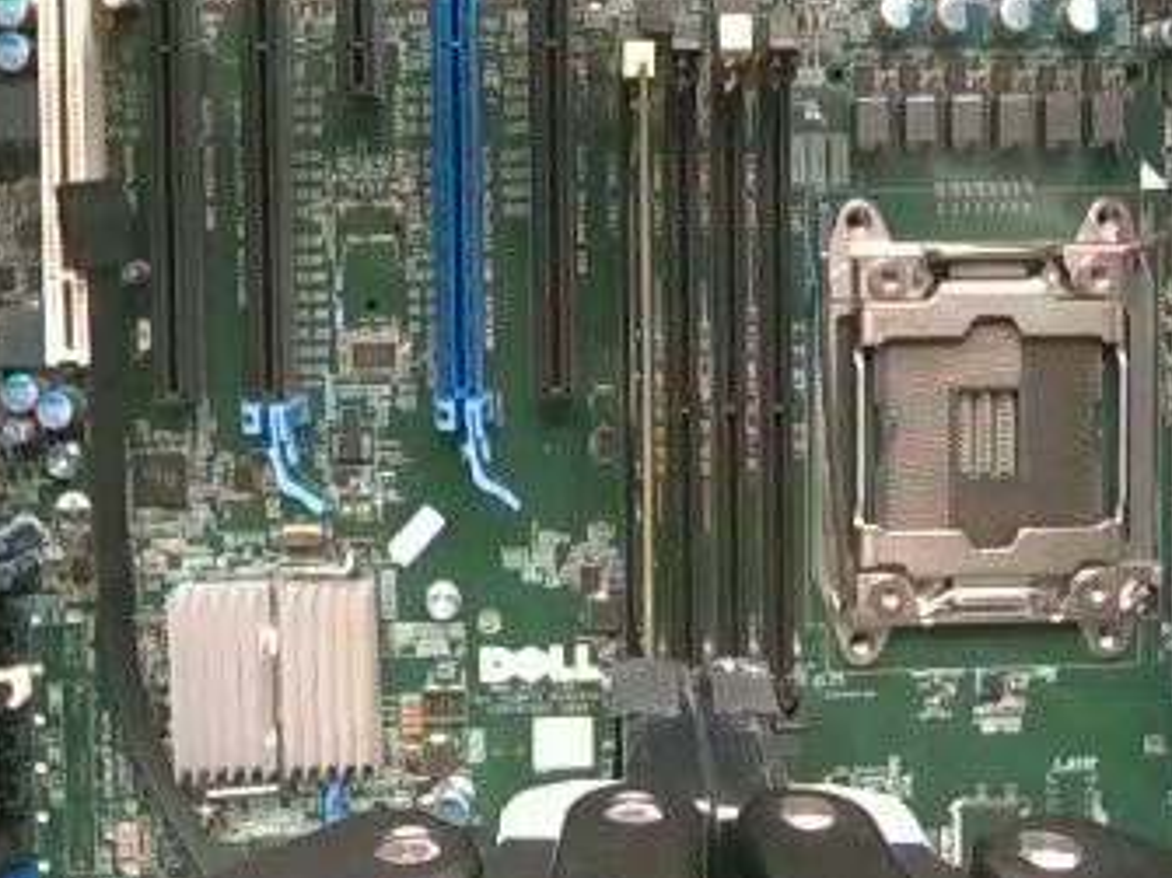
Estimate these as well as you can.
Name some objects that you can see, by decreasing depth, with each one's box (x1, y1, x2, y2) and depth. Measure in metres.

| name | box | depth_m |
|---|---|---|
| black memory slot | [749, 49, 801, 679] | 0.305 |
| black memory slot | [658, 45, 714, 661] | 0.304 |
| black memory slot | [700, 63, 752, 658] | 0.303 |
| black memory slot | [619, 77, 658, 654] | 0.301 |
| black cable bundle | [59, 182, 227, 878] | 0.282 |

